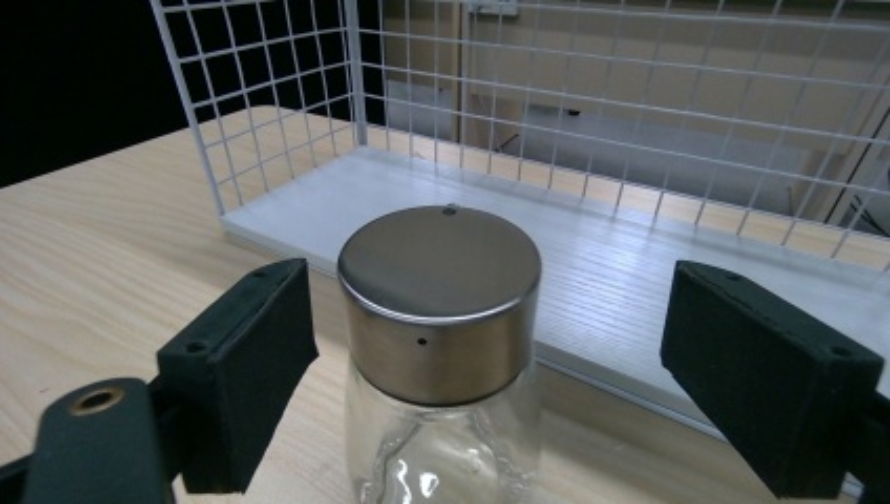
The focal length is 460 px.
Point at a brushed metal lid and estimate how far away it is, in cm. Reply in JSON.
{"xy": [439, 265], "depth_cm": 11.0}
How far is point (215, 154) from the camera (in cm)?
44.0
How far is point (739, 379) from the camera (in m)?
0.078
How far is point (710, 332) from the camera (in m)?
0.085
